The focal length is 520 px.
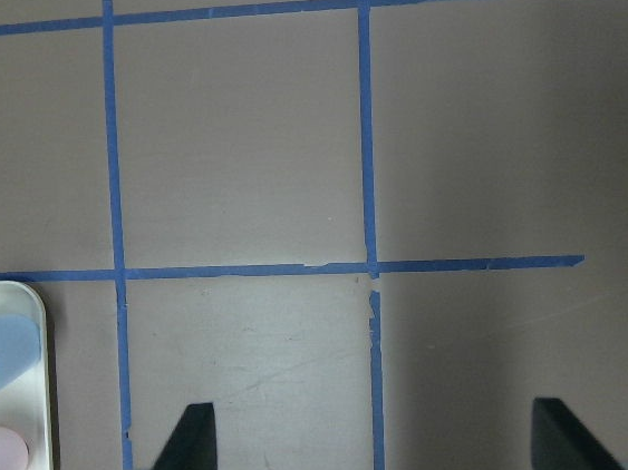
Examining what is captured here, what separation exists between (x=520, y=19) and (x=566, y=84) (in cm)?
6.9

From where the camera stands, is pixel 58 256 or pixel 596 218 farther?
pixel 58 256

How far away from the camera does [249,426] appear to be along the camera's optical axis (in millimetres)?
492

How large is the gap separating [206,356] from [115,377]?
92 millimetres

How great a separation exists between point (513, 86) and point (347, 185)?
0.558ft

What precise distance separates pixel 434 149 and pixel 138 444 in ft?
1.293

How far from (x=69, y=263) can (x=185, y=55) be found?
22.7cm

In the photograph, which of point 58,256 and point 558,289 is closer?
point 558,289

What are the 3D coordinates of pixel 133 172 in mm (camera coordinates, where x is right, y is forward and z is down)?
(-170, 492, -59)

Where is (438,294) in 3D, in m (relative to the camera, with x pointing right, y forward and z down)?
(0.113, 0.465, 0.054)

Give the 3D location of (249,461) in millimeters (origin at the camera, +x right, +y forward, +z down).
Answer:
(-61, 493, 214)

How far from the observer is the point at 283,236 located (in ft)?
1.570

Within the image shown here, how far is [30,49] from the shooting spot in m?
0.497

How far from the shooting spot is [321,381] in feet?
1.579

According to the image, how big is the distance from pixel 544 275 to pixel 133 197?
0.384 metres

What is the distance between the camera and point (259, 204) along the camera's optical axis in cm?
48.0

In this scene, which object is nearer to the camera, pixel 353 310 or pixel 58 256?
pixel 353 310

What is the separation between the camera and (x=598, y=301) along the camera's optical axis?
1.473 ft

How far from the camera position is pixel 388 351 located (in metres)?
0.473

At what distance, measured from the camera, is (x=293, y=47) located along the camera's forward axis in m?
0.468

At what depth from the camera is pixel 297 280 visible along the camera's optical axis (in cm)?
47.9
